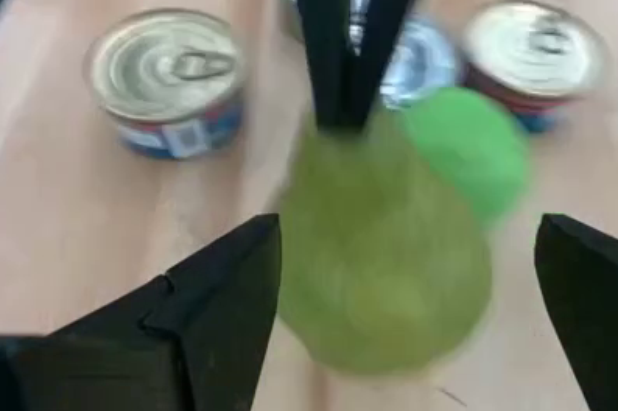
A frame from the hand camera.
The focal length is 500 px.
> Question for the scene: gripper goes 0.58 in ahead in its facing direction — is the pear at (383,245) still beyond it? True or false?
true
